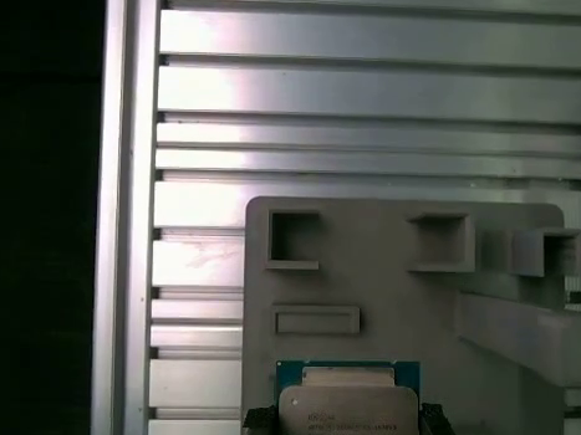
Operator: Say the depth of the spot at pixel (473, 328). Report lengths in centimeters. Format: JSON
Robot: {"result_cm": 29.8}
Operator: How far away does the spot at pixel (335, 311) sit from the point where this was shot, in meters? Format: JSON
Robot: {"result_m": 0.314}
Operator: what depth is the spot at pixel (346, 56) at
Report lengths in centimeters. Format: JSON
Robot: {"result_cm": 34.6}
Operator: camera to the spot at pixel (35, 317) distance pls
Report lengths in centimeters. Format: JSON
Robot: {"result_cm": 117.4}
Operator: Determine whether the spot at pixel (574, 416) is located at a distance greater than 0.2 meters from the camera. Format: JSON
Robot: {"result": true}
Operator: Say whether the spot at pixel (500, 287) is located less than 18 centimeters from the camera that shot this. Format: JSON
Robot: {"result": false}
